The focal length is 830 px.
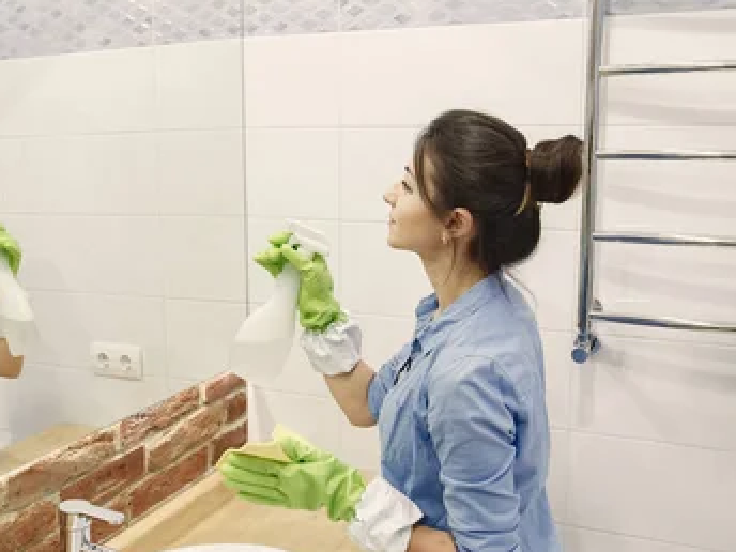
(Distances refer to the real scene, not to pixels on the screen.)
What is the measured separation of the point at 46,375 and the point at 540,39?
1047 millimetres

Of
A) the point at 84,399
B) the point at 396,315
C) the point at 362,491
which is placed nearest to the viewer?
the point at 362,491

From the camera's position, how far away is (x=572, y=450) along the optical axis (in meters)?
1.64

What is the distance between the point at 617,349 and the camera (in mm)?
1581

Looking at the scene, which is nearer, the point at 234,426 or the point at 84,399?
the point at 84,399

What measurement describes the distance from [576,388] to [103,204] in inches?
37.5

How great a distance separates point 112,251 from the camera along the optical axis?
1512mm

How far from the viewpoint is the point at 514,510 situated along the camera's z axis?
1.08m

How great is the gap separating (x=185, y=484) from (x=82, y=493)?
0.33m

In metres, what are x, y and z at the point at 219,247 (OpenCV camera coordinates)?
(-0.33, -0.06, 1.81)

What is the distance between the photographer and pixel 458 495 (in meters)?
1.06

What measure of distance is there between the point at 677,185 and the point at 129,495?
1126mm

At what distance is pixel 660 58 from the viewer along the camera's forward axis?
1.49 metres

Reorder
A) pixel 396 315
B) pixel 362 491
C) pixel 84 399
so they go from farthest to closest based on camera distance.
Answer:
1. pixel 396 315
2. pixel 84 399
3. pixel 362 491

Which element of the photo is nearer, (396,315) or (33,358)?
(33,358)

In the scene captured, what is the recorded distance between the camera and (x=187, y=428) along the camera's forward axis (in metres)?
1.69

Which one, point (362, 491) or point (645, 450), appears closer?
point (362, 491)

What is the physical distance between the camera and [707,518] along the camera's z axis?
159cm

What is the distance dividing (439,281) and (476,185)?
0.18 meters

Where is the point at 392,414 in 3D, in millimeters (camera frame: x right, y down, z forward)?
(34, 200, 1214)

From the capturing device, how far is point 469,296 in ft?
3.94

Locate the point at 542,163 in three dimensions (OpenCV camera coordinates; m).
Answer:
(0.24, -0.15, 1.17)
